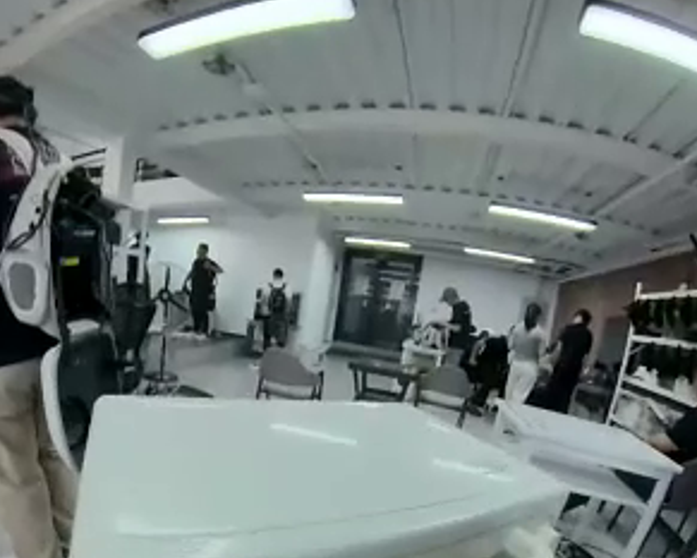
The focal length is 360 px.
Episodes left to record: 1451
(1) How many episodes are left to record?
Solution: There are 1451 episodes left to record.
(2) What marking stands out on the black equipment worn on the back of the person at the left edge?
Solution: A small yellow patch
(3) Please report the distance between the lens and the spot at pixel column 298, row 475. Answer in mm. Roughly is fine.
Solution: 219
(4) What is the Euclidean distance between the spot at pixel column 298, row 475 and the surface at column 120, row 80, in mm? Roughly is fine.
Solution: 3627
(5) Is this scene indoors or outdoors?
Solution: Indoors
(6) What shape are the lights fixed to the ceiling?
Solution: Long and rectangular
